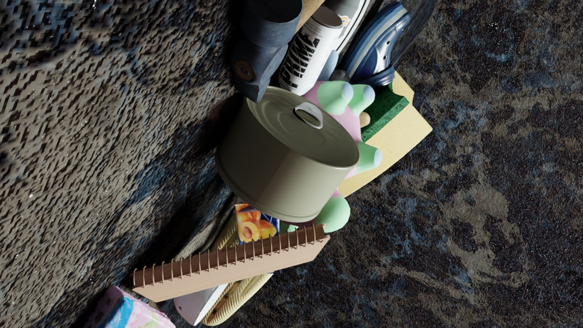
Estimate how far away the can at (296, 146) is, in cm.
53.1
